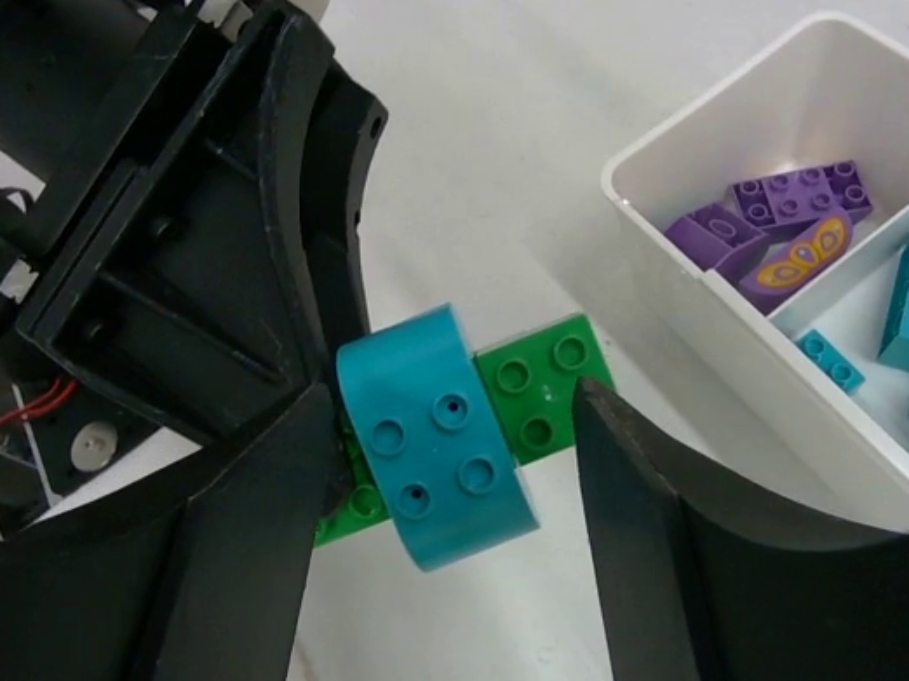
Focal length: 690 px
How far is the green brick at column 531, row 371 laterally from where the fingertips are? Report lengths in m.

right by 0.019 m

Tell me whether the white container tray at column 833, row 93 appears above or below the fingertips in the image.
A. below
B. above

B

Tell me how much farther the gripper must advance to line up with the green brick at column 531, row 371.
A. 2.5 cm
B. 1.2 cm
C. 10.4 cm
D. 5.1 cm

B

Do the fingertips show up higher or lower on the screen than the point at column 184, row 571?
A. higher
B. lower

A

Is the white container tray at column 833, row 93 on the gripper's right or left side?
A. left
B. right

B

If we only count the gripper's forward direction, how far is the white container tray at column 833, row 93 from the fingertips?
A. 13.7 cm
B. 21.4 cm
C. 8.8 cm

B

